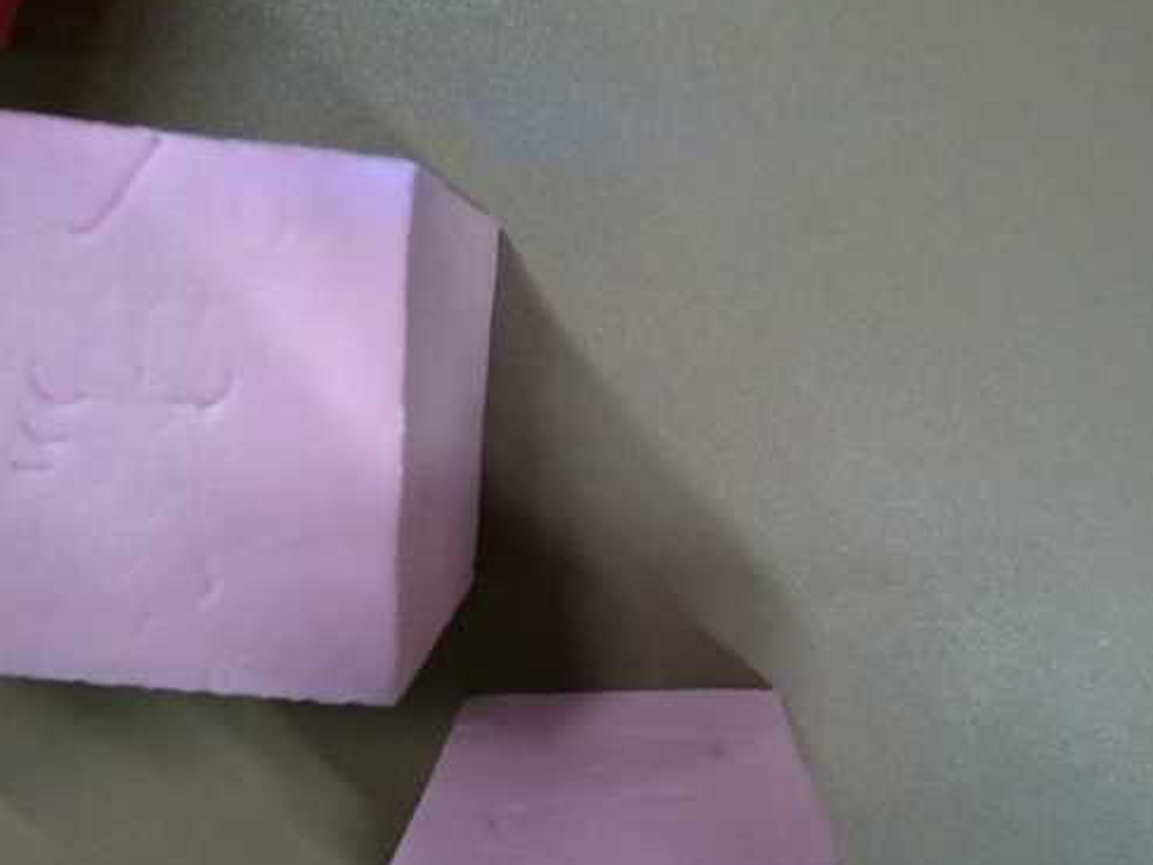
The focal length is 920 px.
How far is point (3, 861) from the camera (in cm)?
18.0
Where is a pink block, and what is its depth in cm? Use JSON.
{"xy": [202, 353], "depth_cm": 9.9}
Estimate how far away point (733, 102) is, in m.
0.150
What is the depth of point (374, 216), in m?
0.097
